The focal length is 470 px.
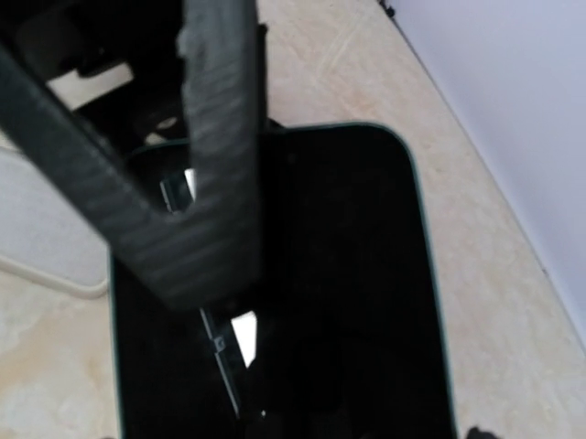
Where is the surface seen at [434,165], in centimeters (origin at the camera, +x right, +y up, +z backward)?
(15.7, 5.8, -48.9)

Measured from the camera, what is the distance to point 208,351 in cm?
9.7

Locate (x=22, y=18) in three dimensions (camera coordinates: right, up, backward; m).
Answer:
(-0.048, 0.036, -0.074)

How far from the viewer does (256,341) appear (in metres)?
0.10

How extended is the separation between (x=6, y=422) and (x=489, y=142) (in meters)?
0.59

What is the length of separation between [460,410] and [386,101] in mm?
347

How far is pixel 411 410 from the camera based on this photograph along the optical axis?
3.63 inches

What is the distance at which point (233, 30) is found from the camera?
0.07m

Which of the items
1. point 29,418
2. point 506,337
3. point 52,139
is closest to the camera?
point 52,139

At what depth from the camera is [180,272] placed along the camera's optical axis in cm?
7.1

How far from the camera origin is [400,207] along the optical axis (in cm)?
10.3

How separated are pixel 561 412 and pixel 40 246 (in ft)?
1.42

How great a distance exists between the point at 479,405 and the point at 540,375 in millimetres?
94

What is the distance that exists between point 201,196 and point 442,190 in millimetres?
436

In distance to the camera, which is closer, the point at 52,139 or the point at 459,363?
the point at 52,139

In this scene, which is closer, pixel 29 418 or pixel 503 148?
pixel 29 418

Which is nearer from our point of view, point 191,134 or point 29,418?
point 191,134

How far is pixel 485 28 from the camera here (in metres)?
0.58

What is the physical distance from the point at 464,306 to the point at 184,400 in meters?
0.34

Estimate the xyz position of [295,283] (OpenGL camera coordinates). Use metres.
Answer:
(0.001, -0.014, -0.100)

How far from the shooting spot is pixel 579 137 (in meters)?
0.47

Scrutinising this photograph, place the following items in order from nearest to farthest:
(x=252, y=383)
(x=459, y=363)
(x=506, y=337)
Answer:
(x=252, y=383), (x=459, y=363), (x=506, y=337)

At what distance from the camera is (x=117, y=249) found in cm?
6.9
